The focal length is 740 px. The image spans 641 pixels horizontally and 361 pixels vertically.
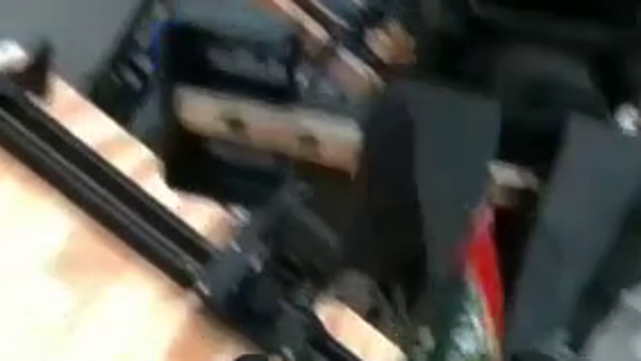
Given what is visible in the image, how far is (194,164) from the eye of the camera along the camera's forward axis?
213 millimetres

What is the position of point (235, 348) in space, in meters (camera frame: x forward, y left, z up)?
(0.710, 0.083, -0.165)

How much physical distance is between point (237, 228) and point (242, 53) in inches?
25.11

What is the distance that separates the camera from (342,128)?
193mm

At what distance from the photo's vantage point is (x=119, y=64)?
101.59 inches

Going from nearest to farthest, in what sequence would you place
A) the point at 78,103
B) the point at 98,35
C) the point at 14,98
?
the point at 14,98
the point at 78,103
the point at 98,35

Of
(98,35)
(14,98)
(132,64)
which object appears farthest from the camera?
(98,35)

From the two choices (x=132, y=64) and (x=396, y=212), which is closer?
(x=396, y=212)

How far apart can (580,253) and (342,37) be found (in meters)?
1.83

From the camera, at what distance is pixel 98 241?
70.4 centimetres

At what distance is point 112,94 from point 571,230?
2578mm

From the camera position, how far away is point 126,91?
257.1 centimetres

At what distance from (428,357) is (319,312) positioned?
2.466 feet

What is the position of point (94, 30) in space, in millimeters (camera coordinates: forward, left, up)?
(3157, 942, 618)

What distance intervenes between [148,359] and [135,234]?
15.2 centimetres

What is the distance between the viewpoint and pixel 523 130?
0.18 metres

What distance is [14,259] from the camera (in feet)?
2.01

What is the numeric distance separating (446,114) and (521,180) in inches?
1.14

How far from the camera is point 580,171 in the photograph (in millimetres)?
161

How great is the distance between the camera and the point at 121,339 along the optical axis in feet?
2.03

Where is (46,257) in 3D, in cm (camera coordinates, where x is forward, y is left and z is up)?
(64.0, 23.9, -6.8)

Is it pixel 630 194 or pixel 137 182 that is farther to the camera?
pixel 137 182

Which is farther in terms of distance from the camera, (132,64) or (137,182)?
(132,64)
